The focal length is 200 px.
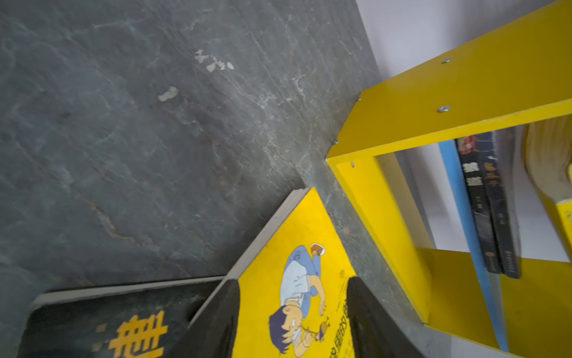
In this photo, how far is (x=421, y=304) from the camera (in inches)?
18.50

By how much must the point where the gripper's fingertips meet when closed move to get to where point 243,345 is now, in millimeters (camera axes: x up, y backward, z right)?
(-66, -55, -33)

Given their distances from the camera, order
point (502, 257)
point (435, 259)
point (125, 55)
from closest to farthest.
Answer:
point (125, 55) → point (502, 257) → point (435, 259)

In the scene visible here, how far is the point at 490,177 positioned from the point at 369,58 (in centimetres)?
36.1

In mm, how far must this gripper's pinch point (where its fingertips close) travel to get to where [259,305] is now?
82

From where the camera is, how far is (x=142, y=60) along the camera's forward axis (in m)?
0.15

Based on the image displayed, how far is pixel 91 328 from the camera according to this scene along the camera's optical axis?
103 mm

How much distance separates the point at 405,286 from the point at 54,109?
1.793ft

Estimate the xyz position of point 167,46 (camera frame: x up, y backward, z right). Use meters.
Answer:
(0.099, -0.163, -0.099)

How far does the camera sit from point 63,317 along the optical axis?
0.10 m

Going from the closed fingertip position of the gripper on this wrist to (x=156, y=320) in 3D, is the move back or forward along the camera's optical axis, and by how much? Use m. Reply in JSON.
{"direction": "forward", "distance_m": 0.031}

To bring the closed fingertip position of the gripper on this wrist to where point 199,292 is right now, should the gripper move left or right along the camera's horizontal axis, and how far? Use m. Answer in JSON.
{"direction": "left", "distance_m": 0.064}

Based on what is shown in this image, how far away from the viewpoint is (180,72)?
6.61 inches

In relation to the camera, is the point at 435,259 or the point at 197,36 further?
the point at 435,259

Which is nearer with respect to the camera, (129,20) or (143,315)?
(143,315)

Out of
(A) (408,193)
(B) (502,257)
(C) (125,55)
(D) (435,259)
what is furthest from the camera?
(D) (435,259)

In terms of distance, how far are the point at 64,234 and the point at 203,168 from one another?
0.09 metres

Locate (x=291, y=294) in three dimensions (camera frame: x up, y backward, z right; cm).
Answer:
(-10.0, -18.3, 0.2)

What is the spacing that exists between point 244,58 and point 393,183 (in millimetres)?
375

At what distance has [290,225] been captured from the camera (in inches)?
7.34

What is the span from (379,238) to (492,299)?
17.9 centimetres

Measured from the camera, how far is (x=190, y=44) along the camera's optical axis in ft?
0.58

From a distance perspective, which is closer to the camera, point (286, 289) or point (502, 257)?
point (286, 289)

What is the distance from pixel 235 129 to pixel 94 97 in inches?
3.94

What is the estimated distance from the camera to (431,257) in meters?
0.56

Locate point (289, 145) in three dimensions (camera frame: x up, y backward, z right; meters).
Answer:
(0.035, -0.246, 0.000)

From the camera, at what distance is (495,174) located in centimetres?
19.5
